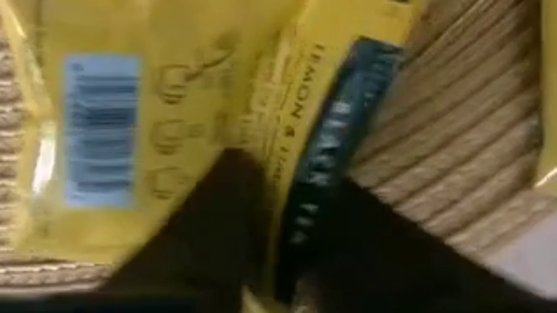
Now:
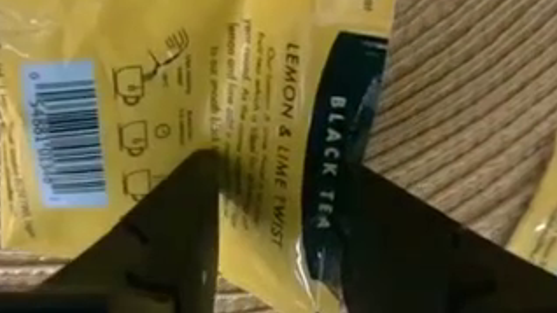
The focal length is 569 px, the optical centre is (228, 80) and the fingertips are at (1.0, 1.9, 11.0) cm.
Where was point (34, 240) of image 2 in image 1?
[46, 239]
